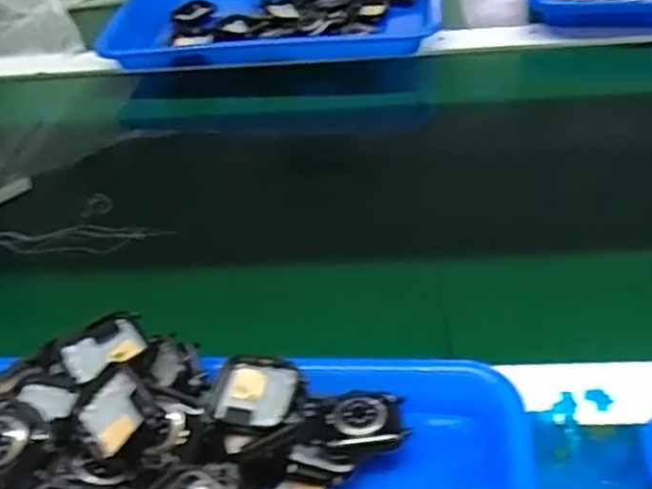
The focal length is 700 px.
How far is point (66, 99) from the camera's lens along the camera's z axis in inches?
33.33

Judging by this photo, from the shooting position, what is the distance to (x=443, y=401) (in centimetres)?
35.5

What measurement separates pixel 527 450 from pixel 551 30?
0.492 meters

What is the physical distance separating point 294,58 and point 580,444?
0.444 metres

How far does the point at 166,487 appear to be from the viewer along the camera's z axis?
0.310 meters

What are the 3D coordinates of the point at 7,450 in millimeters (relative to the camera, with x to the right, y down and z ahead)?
(-145, 94, 319)

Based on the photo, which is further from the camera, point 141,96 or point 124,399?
point 141,96

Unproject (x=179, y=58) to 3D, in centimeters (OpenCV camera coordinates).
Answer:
(-13.7, -17.4, 67.6)

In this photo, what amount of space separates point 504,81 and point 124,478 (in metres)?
0.589

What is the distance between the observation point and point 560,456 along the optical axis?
347 mm

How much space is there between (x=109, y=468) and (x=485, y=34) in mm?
549

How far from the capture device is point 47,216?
0.781 m

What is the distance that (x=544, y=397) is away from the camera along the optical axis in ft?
1.241

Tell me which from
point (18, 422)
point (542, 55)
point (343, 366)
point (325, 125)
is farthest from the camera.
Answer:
point (325, 125)

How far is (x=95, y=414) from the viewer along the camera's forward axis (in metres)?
0.339

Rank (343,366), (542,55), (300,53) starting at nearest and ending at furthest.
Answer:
1. (343,366)
2. (300,53)
3. (542,55)

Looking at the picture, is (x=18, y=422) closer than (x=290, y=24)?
Yes

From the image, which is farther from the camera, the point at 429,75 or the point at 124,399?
the point at 429,75

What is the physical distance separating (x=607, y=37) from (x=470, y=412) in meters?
0.483

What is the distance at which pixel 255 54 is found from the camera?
0.665 m

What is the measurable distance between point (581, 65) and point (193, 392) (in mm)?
569

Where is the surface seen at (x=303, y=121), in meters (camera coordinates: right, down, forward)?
(-0.025, -0.140, 0.812)

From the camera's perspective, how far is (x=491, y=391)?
13.82 inches
